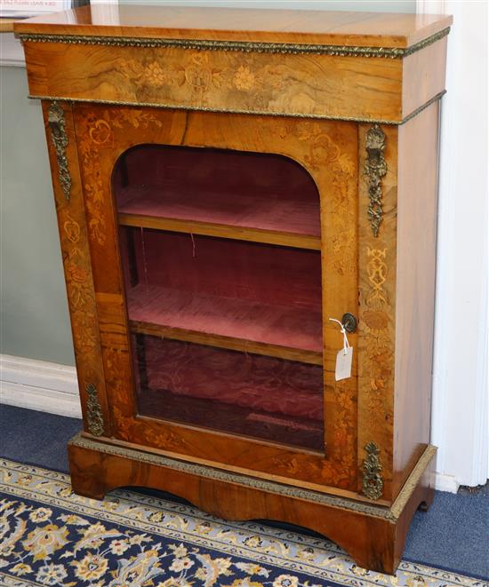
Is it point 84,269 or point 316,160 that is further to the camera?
point 84,269

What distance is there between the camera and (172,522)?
179 cm

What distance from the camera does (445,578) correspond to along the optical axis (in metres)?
1.61

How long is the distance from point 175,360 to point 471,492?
0.69 meters

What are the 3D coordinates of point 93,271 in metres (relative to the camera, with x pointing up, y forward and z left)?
(0.04, 1.67, 0.28)

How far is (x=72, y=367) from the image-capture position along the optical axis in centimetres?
219

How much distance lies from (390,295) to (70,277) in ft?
2.06

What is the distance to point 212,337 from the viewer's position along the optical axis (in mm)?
1656

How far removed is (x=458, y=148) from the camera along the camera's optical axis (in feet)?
5.29

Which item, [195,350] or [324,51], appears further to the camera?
[195,350]

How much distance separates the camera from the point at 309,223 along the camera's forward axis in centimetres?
148

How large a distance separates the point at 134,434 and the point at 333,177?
2.29 ft

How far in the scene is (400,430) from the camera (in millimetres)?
1578

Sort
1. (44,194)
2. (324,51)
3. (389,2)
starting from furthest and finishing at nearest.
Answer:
(44,194)
(389,2)
(324,51)

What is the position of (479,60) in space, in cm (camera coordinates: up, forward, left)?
(40, 154, -41)

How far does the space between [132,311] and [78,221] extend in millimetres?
199

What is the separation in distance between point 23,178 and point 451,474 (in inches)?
45.5

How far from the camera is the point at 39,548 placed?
1735 mm

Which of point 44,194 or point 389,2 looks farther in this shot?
point 44,194

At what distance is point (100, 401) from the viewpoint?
5.82 ft

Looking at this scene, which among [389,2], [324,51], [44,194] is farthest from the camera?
[44,194]

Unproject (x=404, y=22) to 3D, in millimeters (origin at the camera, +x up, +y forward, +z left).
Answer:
(426, 1394, -252)

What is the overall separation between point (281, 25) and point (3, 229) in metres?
1.00
